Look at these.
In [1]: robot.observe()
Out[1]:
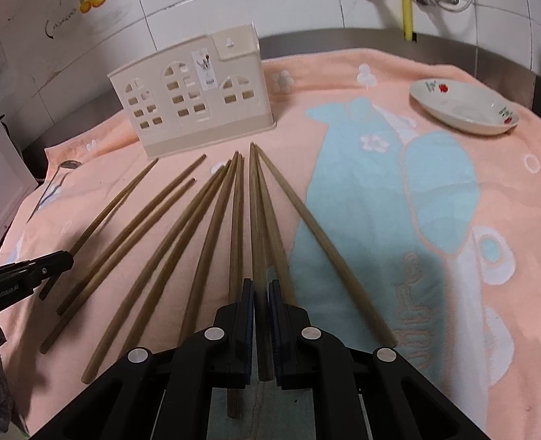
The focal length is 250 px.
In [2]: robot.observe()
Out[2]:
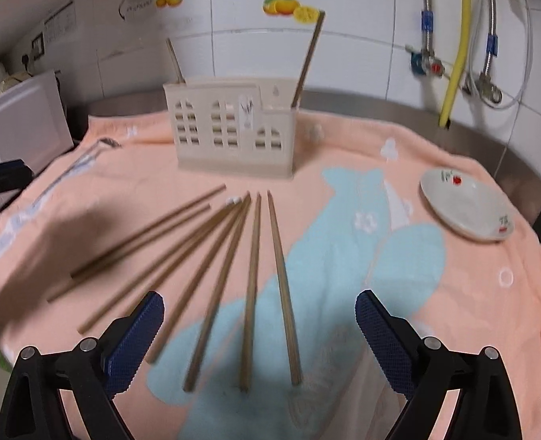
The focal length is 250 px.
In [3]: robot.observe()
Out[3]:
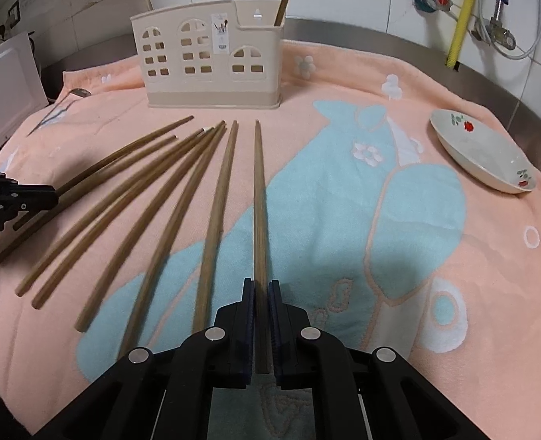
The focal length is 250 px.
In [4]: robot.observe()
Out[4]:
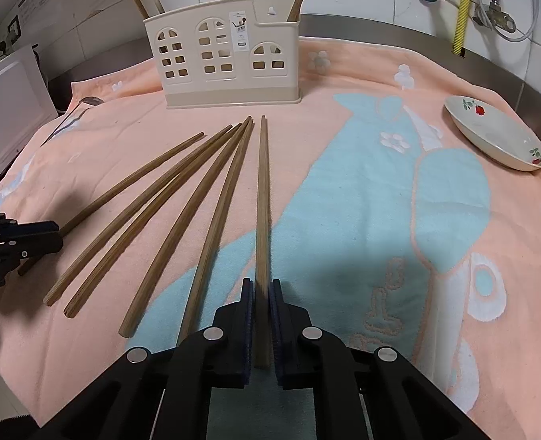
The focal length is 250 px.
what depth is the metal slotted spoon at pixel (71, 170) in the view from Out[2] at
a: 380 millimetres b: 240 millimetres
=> a
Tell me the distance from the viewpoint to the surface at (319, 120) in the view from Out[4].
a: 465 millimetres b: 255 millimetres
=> b
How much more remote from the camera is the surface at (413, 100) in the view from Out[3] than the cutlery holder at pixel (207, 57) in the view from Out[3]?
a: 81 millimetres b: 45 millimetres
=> a
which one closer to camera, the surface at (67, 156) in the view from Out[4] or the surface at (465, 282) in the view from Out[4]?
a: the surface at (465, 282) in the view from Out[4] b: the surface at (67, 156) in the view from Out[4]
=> a
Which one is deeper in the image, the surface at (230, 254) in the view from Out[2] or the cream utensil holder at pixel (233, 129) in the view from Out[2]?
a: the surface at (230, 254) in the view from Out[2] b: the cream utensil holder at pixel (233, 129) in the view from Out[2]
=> b
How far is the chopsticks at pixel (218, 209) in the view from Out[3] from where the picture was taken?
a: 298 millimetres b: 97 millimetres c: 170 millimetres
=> c
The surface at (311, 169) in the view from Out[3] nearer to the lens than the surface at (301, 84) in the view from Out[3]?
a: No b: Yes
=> b
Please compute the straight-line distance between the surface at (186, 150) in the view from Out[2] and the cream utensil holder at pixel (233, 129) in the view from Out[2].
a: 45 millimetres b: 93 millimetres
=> b
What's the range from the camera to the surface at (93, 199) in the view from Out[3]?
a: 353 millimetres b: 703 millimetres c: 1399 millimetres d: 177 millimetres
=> d
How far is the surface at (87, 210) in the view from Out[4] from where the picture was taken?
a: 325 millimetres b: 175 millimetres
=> b
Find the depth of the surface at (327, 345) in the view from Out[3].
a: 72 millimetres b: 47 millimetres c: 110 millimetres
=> a
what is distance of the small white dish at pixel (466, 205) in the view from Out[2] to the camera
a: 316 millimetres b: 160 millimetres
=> a
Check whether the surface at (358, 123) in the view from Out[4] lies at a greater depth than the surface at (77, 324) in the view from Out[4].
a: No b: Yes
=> b
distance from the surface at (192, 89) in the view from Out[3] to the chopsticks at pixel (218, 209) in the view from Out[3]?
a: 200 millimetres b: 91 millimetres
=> a
